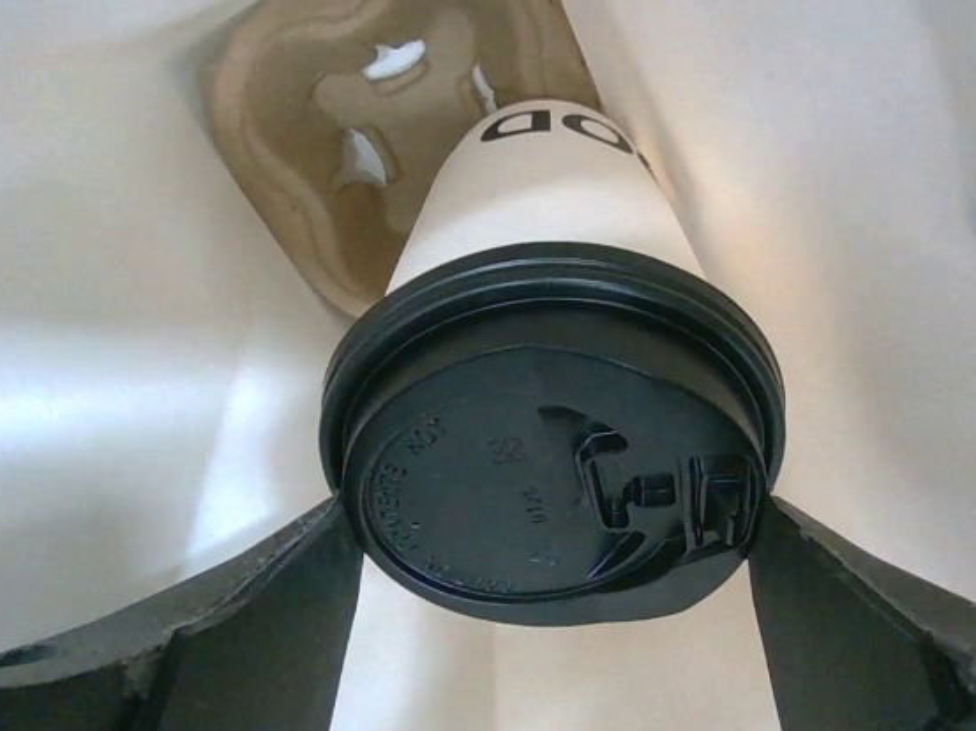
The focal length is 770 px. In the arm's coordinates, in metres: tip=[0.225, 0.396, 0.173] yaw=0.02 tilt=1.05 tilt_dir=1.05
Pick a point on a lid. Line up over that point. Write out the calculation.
Lid: pixel (553, 424)
Spot straight below the gripper: (554, 512)
Gap right in the image ≈ -0.015 m
Gap up in the image ≈ 0.018 m
Image right, in the arm's axes = (cos(yaw), sin(yaw)) = (cos(0.02), sin(0.02)) = (1.000, 0.020)
Image up, in the arm's axes = (-sin(yaw), cos(yaw)) = (-0.020, 1.000)
Move = gap right × image right + gap up × image up = -0.015 × (1.000, 0.020) + 0.018 × (-0.020, 1.000) = (-0.015, 0.018) m
Target = tip + move = (0.225, 0.396) + (-0.015, 0.018) = (0.210, 0.414) m
Distance to move = √((-0.015)² + 0.018²) = 0.023 m
Already lined up (within 0.02 m)? 0.023 ≥ 0.02, so no
